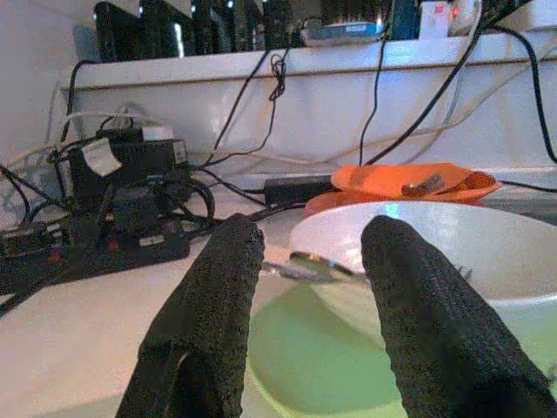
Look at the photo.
Prompt: Compare the depth of point (258, 396) and the white bowl near (453, 252). Which is farther?
Response: The white bowl near (453, 252).

Prompt: Determine whether point (114, 162) is located at a distance greater than 30 cm from the camera. (Y/N)
Response: Y.

Prompt: Assess if point (393, 100) is at a larger distance from the camera than point (157, 184). (Y/N)
Response: Y.

Prompt: Not the pixel distance, the real one: how far is the white bowl near (453, 252) from point (114, 162)?
Response: 45.9 cm.

Prompt: Point (97, 171) — depth?
Response: 49.1 cm.

Prompt: Which is closer to where the photo was taken from, point (24, 401) or point (105, 111)?
Response: Point (24, 401).

Prompt: Between point (393, 100) and point (97, 171), how far is it?
Response: 45.6 cm.

